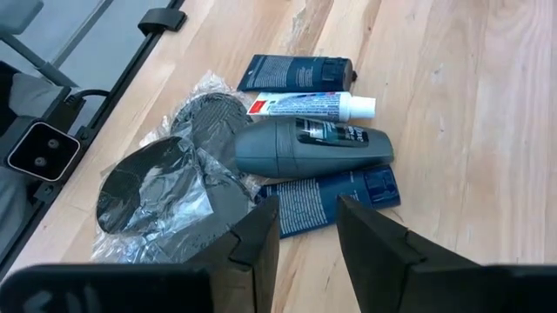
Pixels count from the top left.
The fingertips would come level with the dark roll-on bottle after a forward move of 8.2 centimeters.
The fingertips would come level with the thin white tube after a forward move of 12.7 centimeters.
The alignment correction needed for the thin white tube in the gripper frame is 1.2 centimeters right and 1.6 centimeters up.
From the hand's current position, the dark roll-on bottle is to the right.
